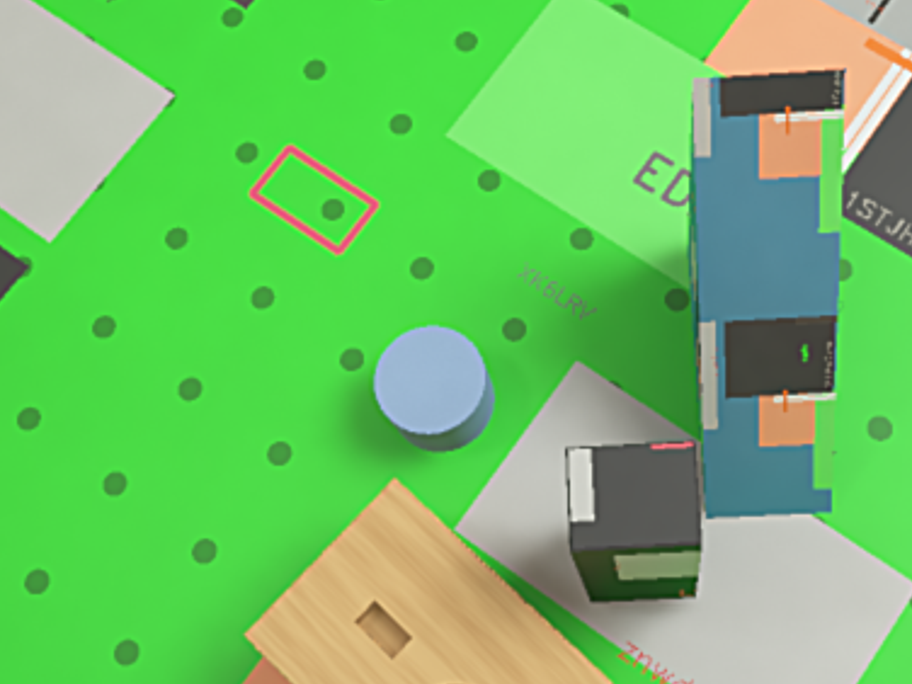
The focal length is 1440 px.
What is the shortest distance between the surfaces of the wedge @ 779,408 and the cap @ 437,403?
73 mm
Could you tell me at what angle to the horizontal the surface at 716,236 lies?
52°
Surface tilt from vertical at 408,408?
89°
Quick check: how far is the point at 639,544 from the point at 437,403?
125 mm
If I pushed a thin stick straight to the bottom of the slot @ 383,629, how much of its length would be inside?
7 mm
